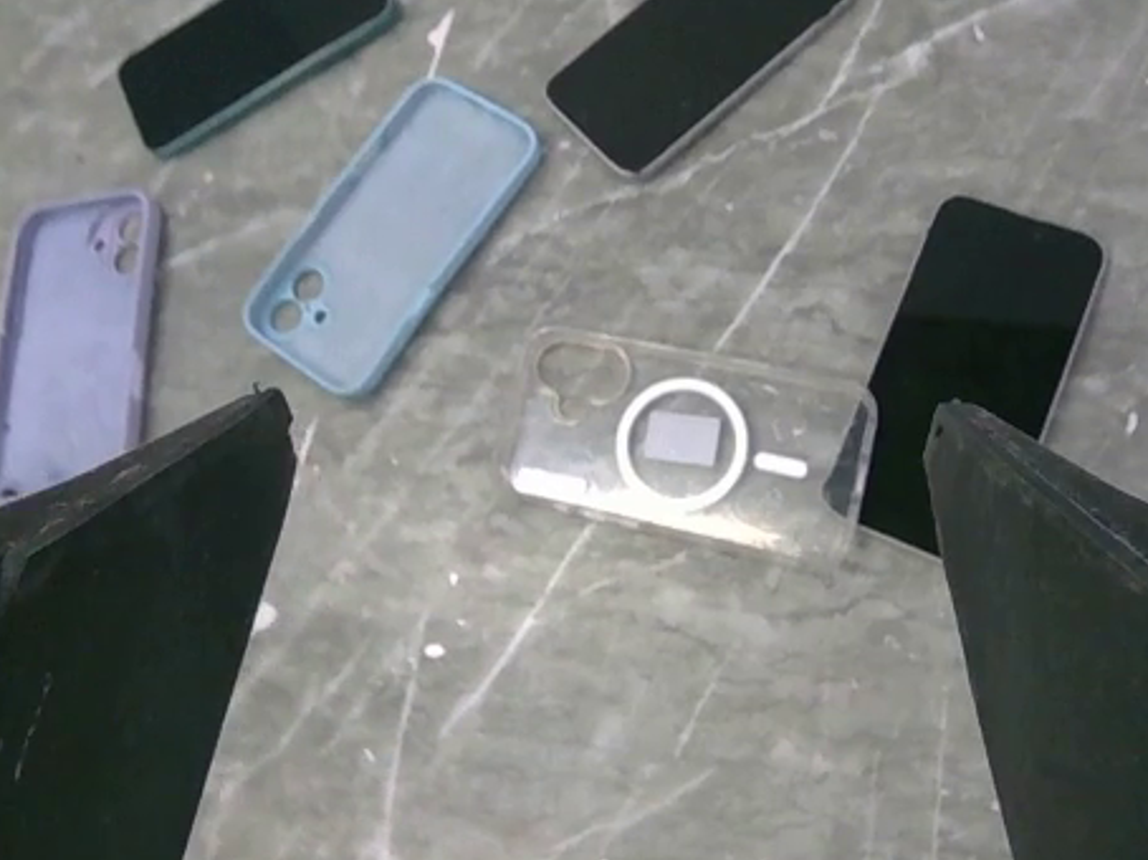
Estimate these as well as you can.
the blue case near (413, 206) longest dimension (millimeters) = 153
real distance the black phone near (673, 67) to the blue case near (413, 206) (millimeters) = 139
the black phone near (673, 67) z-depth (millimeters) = 513
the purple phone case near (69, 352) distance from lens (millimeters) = 523
